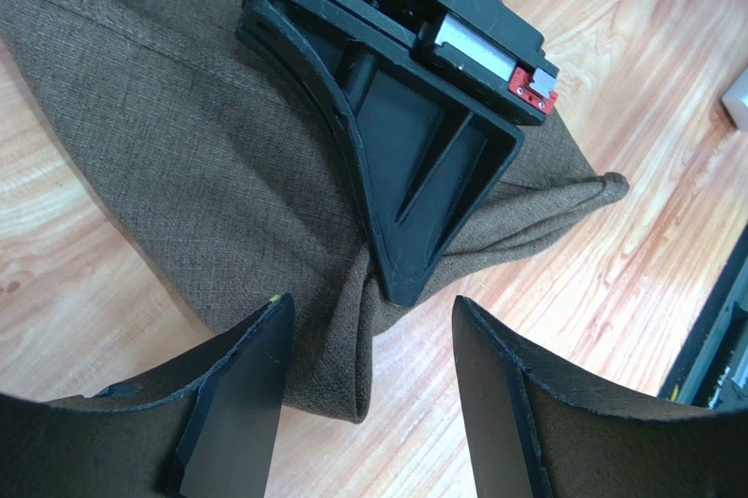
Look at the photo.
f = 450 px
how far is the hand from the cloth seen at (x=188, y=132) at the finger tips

approximately 4.1 in

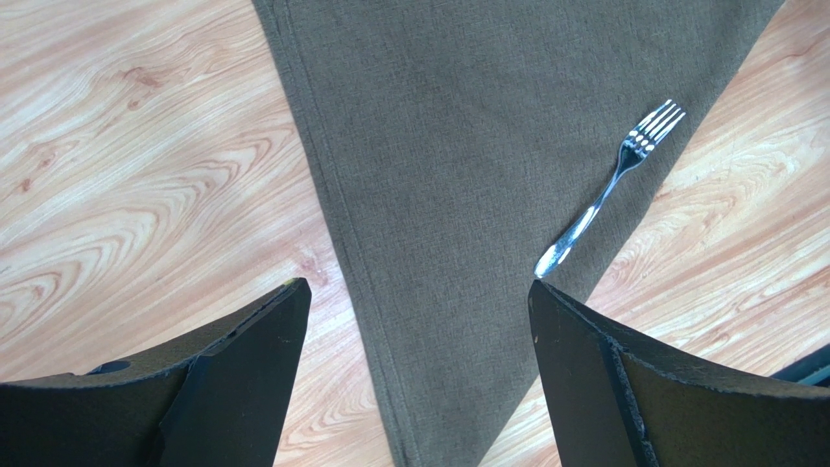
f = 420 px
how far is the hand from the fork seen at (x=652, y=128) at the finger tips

approximately 11.1 in

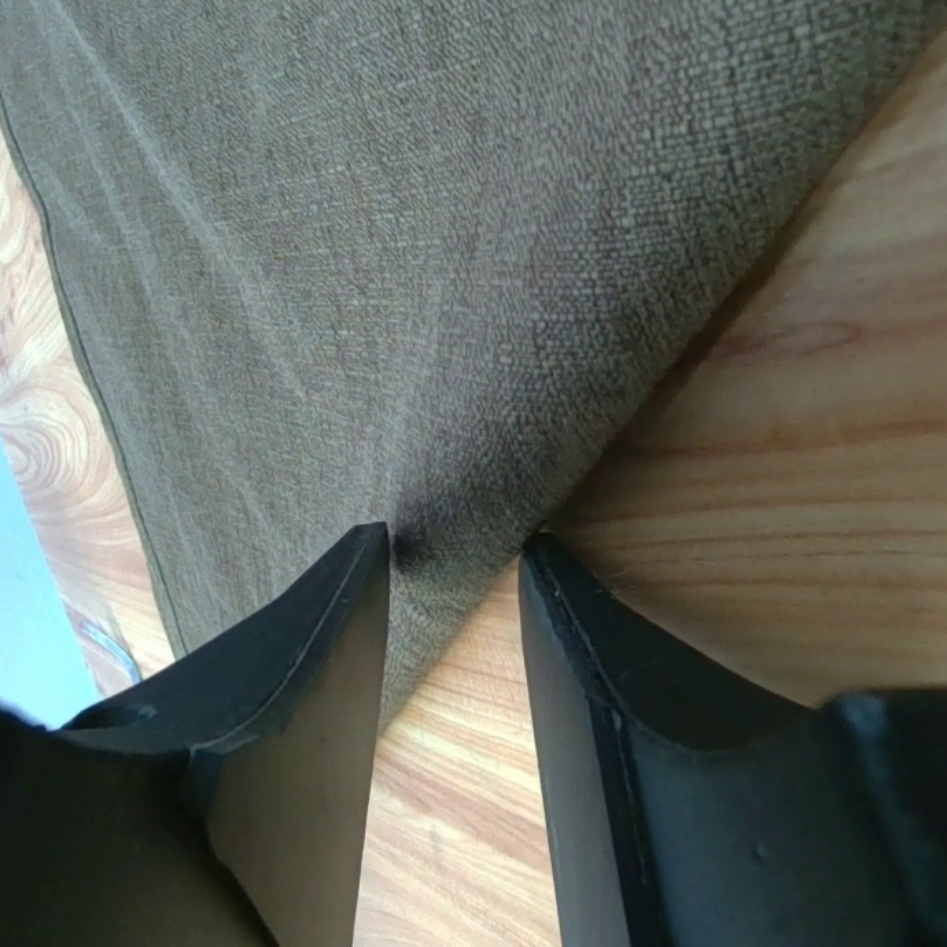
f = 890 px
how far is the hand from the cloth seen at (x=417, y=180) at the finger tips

approximately 2.4 in

